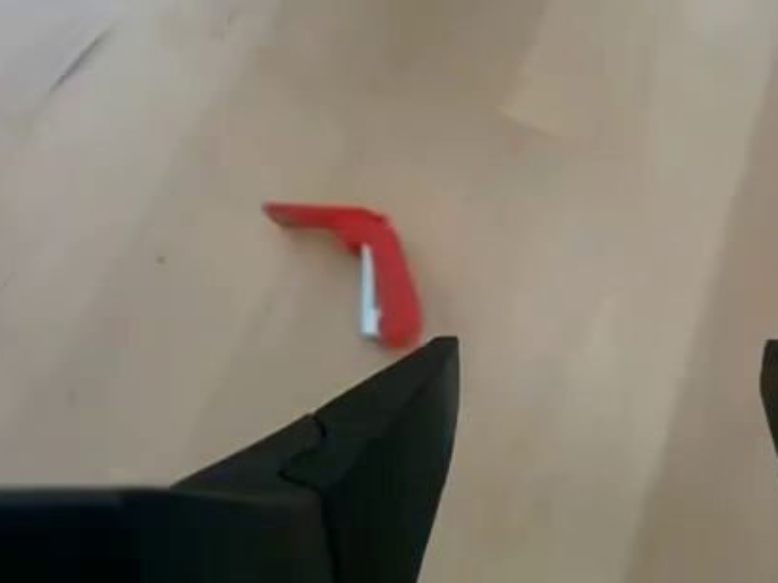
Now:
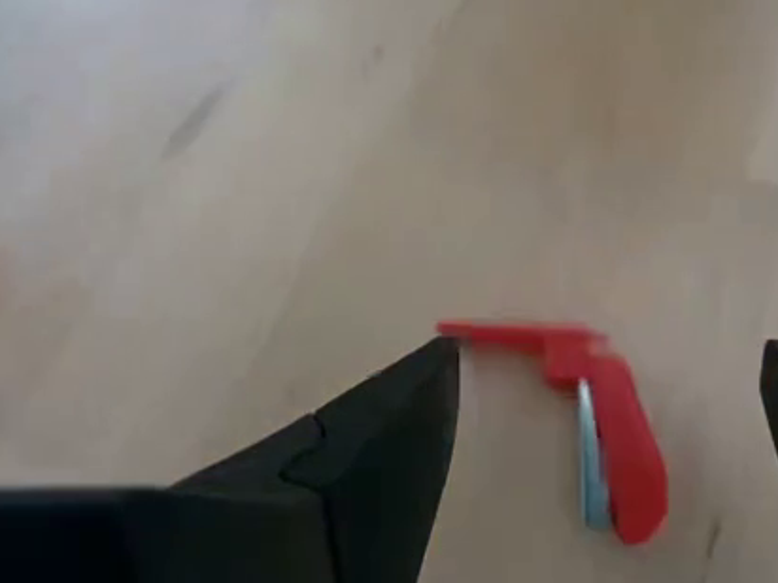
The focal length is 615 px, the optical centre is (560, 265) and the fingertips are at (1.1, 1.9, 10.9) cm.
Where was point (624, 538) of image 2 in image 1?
[388, 343]
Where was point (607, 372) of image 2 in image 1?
[381, 240]
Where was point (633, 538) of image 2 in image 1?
[395, 343]
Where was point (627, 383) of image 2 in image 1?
[397, 248]
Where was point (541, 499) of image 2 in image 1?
[335, 325]
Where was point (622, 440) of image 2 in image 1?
[390, 285]
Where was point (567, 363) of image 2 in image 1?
[352, 232]
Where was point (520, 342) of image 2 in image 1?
[319, 217]
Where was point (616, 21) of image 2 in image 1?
out of view
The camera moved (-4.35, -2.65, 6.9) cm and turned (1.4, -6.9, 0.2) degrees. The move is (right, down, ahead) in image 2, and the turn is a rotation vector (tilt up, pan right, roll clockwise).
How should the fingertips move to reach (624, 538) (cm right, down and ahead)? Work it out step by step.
In image 1: (388, 343)
Lens distortion: small
With the camera's turn undone = (388, 343) rotated by (-1.4, 6.9, -0.2) degrees = (465, 357)
Parallax in y = 357 - 538 = -181 px
Pixels from centre = 357 - 265 = 92 px
Depth = (focal length · move down - pixels from centre · move ahead) / parallax = (615 · (-2.65) - 92 · 6.9) / (-181) = (-1629.75 - 634.8) / (-181) = -2264.55 / (-181) = 12.5 cm
Right of the camera = (x - centre x) · depth / focal length = (624 - 560) · 12.5 / 615 = 1.3 cm
Down from the camera = (y - centre y) · depth / focal length = (538 - 265) · 12.5 / 615 = 5.5 cm
From the fingertips = (right, down, depth) - fingertips = (1.3, 5.5, 12.5) - (1.1, 1.9, 10.9) = (0.2, 3.6, 1.6) cm
Is that point where the fingertips would close? no
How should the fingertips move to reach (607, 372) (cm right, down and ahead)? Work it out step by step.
In image 1: (381, 240)
Lens distortion: small
With the camera's turn undone = (381, 240) rotated by (-1.4, 6.9, -0.2) degrees = (459, 256)
Parallax in x = 459 - 607 = -148 px
Pixels from centre = 459 - 560 = -101 px
Depth = (focal length · move right - pixels from centre · move ahead) / parallax = (615 · (-4.35) - (-101) · 6.9) / (-148) = (-2675.25 - (-696.9)) / (-148) = -1978.35 / (-148) = 13.4 cm
Right of the camera = (x - centre x) · depth / focal length = (607 - 560) · 13.4 / 615 = 1.0 cm
Down from the camera = (y - centre y) · depth / focal length = (372 - 265) · 13.4 / 615 = 2.3 cm
From the fingertips = (right, down, depth) - fingertips = (1.0, 2.3, 13.4) - (1.1, 1.9, 10.9) = (-0.1, 0.4, 2.5) cm
Is that point where the fingertips would close? no
